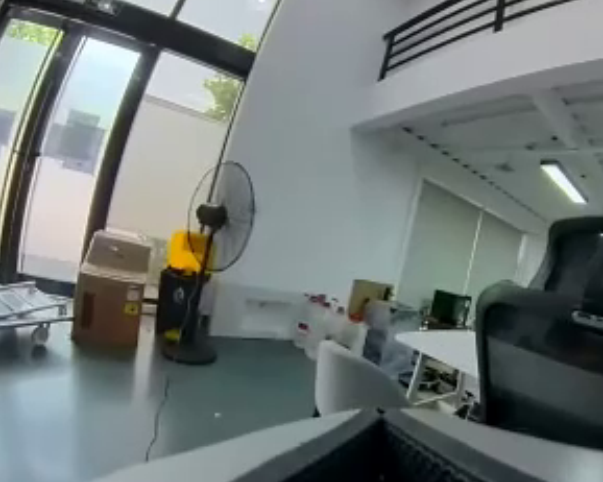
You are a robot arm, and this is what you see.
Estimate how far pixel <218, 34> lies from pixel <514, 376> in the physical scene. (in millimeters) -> 3796mm.
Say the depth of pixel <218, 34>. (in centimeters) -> 307.6cm.
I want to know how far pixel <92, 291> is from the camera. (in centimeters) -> 210.1cm.
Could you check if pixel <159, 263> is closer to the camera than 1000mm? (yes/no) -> No.
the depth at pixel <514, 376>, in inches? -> 19.4in.
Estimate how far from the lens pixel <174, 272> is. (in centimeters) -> 267.7cm.
